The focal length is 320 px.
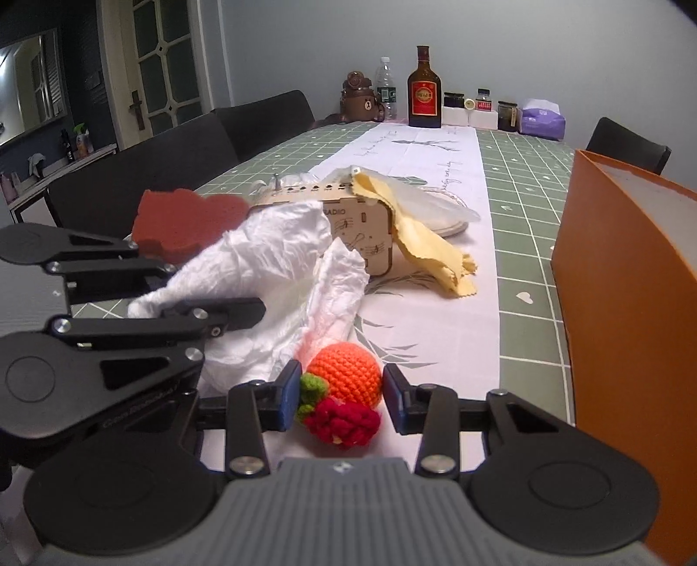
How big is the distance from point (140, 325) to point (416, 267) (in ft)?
0.741

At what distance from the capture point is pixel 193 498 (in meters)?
0.044

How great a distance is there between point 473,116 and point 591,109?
0.445m

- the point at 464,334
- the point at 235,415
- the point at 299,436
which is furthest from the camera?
the point at 464,334

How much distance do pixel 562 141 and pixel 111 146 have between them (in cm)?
219.7

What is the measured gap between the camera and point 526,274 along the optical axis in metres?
0.266

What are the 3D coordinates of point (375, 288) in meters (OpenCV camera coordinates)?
(0.025, -0.005, 0.267)

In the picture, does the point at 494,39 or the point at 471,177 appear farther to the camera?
the point at 494,39

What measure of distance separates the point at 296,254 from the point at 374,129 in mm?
795

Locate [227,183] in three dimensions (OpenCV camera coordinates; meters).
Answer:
(-0.209, -0.196, 0.530)

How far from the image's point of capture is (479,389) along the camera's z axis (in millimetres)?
181

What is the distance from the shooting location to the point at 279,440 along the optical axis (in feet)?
0.543

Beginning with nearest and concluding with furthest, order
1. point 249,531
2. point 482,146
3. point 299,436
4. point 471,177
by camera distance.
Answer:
point 249,531 → point 299,436 → point 471,177 → point 482,146

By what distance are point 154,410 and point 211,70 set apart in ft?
4.800

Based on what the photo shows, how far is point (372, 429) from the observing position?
0.127 m

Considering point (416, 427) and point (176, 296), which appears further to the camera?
point (176, 296)

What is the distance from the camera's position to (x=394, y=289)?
0.864ft

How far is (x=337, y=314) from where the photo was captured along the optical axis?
18.8 centimetres

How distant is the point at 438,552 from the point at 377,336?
0.190 m

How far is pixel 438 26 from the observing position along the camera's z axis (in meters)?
0.745

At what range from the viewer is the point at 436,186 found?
442 millimetres

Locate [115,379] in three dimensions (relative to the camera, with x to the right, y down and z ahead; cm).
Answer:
(-7.3, 2.7, 8.3)

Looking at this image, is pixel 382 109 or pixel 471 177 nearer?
pixel 471 177
